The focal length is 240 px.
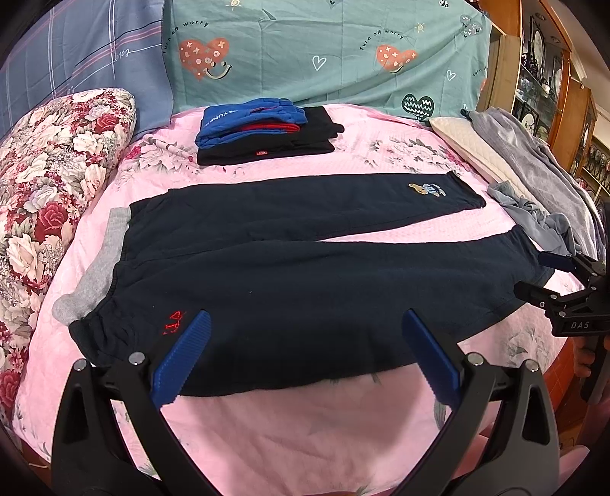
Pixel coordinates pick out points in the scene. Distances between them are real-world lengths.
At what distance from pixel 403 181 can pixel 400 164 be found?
91mm

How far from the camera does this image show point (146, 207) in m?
0.281

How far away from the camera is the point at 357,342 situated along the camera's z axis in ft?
0.581

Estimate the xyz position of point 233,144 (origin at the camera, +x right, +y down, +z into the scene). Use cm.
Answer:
(-13.7, -19.0, 41.0)

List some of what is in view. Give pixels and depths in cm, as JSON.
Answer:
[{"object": "pink bed", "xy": [305, 427], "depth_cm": 12.8}, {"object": "pants", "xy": [305, 275], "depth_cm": 22.4}]

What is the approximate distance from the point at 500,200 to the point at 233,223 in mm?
613

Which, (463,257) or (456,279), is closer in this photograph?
(456,279)

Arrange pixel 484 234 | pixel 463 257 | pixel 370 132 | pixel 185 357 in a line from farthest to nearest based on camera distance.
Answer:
1. pixel 370 132
2. pixel 484 234
3. pixel 463 257
4. pixel 185 357

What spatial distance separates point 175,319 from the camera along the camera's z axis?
0.583 ft

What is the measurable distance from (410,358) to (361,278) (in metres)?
0.093

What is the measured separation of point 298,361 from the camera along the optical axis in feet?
0.536

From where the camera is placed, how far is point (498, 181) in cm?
48.5

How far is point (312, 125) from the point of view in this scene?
18.71 inches

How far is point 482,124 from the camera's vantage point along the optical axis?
531 mm

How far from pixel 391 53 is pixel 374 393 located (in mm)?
856

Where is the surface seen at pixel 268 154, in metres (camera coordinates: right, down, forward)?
(-0.070, -0.171, 0.431)

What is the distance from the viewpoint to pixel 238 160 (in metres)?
0.410

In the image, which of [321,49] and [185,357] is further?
[321,49]
